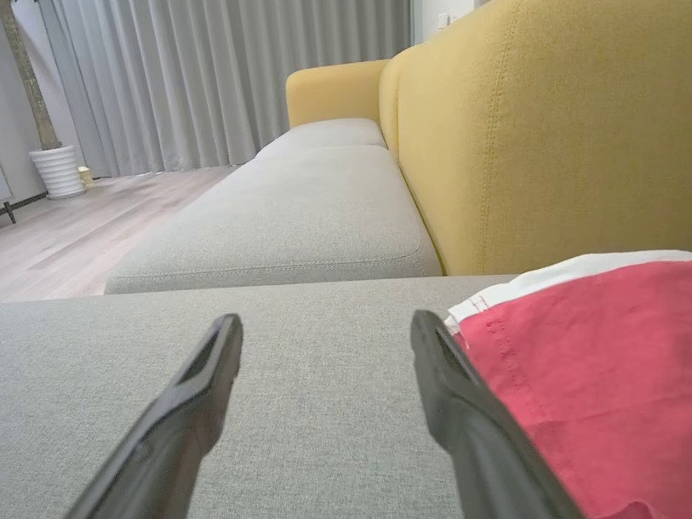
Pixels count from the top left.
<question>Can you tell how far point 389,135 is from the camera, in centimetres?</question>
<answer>187.2 cm or so.</answer>
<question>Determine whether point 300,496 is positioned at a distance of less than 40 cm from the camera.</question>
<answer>yes</answer>
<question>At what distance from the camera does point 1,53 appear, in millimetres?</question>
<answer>I'd estimate 2871 mm.</answer>
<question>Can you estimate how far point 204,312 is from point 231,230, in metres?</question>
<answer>approx 0.330 m</answer>
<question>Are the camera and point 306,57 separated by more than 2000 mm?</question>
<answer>yes</answer>
